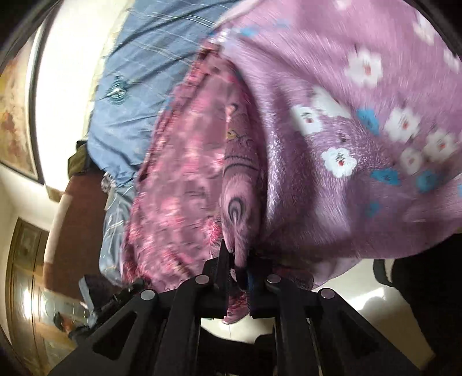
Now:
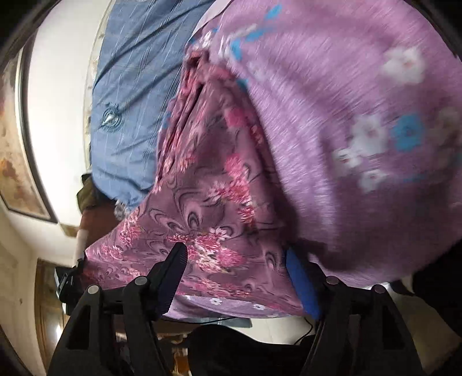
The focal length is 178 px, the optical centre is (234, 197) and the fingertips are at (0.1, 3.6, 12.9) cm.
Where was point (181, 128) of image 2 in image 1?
[181, 112]
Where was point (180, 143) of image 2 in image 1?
[176, 125]
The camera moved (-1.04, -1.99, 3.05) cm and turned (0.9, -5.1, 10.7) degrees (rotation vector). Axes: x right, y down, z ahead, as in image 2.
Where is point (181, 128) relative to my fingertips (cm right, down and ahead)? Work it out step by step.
Same point in image 1: (181, 112)
Lens distortion: too large to triangulate
Depth ≈ 27.1 cm
Right of the camera ≈ -8.7 cm
Down from the camera ≈ -11.5 cm
Offset = (right, down, depth) - fingertips = (-8.7, -11.5, 27.1) - (0.1, 3.6, 12.9) = (-8.8, -15.1, 14.2) cm
Between the fingers? no
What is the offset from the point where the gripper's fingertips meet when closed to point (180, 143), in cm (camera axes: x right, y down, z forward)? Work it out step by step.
Same point in image 1: (176, 125)
Lens distortion: too large to triangulate
Depth ≈ 25.9 cm
Right of the camera ≈ -8.4 cm
Down from the camera ≈ -8.4 cm
Offset = (right, down, depth) - fingertips = (-8.4, -8.4, 25.9) - (0.1, 3.6, 12.9) = (-8.5, -12.0, 13.0) cm
Between the fingers? no
